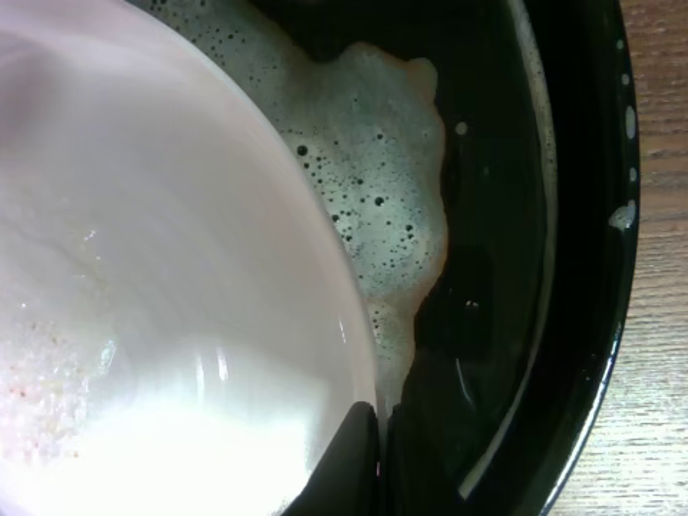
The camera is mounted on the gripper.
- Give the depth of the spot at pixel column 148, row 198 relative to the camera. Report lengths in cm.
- About 14.1 cm.
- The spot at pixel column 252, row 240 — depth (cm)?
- About 14.0 cm.
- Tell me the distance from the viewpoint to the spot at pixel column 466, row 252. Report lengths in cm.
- About 13.7 cm.
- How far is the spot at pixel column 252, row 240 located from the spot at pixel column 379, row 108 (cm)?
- About 5.3 cm.
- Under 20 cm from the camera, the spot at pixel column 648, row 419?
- Yep.
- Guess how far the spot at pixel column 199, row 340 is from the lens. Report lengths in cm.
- About 14.6 cm.
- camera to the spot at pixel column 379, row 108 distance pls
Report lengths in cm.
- About 13.3 cm.
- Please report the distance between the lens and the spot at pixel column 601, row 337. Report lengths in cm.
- About 12.3 cm.
